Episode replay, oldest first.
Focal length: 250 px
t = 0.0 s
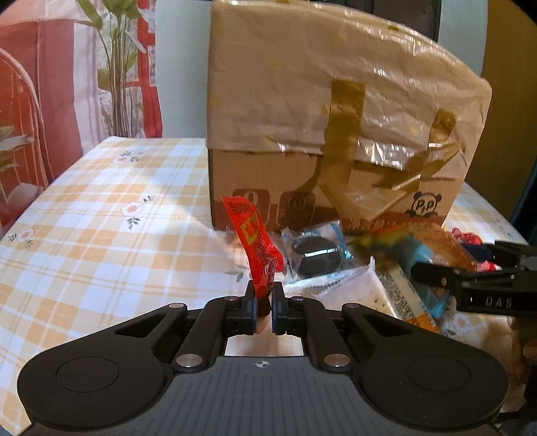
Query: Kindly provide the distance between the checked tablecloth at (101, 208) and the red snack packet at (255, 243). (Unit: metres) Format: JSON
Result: {"value_m": 0.256}
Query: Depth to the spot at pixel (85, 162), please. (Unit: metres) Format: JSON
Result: {"value_m": 0.381}
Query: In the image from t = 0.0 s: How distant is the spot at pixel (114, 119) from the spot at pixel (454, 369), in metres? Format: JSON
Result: {"value_m": 0.735}
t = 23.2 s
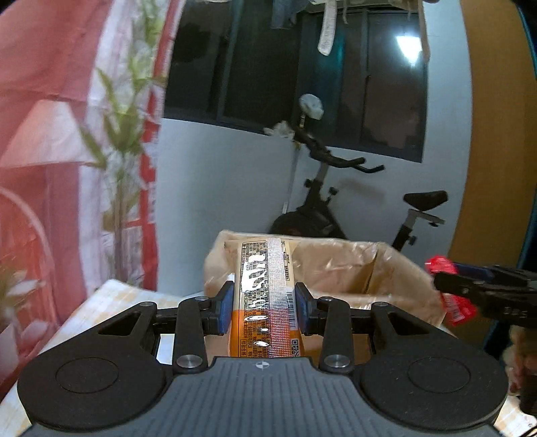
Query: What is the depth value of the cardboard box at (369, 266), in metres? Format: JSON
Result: {"value_m": 0.415}
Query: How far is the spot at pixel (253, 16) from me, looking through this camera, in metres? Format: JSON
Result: {"value_m": 1.321}
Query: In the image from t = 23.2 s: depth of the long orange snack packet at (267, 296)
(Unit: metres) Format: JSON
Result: {"value_m": 0.130}
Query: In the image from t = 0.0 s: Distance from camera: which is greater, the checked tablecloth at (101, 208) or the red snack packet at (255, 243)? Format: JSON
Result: {"value": "checked tablecloth"}
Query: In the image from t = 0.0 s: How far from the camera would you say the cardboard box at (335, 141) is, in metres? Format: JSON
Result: {"value_m": 0.196}
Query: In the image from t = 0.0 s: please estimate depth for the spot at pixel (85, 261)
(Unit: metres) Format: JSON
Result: {"value_m": 0.204}
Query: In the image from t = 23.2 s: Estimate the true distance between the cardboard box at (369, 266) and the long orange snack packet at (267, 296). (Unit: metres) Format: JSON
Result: {"value_m": 0.341}
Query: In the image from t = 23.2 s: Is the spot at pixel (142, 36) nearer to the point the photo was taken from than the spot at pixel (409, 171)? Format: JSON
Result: {"value": true}
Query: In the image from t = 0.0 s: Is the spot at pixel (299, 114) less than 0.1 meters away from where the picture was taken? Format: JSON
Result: {"value": false}
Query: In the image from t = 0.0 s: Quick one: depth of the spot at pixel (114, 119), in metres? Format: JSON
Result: {"value_m": 0.531}
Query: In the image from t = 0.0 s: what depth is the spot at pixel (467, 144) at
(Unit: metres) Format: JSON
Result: {"value_m": 0.194}
